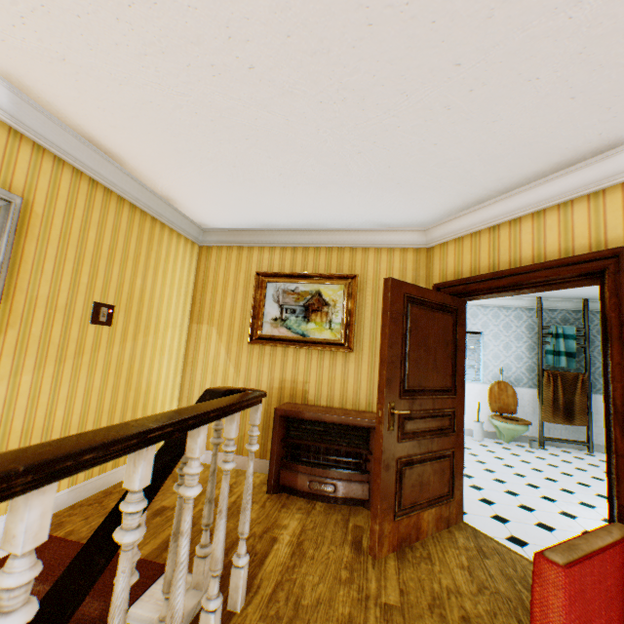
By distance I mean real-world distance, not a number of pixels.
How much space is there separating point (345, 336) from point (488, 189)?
217cm

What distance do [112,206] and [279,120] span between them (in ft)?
6.44

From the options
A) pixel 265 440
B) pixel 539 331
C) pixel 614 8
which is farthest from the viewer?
pixel 539 331

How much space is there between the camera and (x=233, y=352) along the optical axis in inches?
167

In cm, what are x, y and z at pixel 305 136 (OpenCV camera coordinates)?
(-5, -137, 242)

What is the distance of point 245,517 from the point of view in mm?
1918

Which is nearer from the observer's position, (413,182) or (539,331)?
(413,182)

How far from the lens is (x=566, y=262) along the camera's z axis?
2408 millimetres

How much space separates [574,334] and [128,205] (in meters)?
8.46

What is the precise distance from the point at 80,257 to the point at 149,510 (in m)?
2.38

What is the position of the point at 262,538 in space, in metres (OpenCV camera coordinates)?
(-0.41, 1.86, 2.57)

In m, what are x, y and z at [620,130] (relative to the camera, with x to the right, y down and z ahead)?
(2.09, -1.23, 2.11)

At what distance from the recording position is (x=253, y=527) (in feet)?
8.89

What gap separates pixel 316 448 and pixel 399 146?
3.10 m

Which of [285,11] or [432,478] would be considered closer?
[285,11]

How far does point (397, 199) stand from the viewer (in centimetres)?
326

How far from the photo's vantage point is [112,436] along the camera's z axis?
2.89 ft

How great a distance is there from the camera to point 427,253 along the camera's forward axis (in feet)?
12.8

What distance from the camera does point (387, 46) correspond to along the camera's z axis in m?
1.68

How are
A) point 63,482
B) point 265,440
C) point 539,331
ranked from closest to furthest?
point 63,482
point 265,440
point 539,331

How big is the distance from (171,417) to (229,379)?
3.15 meters

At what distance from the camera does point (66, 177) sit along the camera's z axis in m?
2.65

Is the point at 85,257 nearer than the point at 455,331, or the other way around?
the point at 85,257
